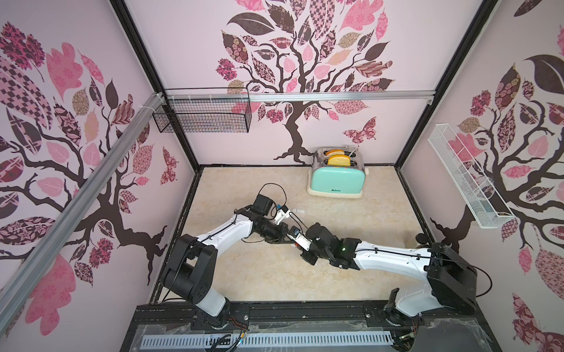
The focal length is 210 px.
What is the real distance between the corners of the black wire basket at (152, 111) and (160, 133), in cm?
8.6
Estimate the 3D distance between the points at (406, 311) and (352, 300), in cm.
21.6
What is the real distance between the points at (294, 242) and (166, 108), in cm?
79.3
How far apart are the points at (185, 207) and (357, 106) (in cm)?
100.3
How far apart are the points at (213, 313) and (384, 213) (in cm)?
83.5
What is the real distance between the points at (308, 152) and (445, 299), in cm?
90.8
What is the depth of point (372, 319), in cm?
74.2
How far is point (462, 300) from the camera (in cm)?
41.9
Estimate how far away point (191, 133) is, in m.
1.11
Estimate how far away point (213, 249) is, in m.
0.47
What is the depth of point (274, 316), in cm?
76.6
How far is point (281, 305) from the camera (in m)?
0.79
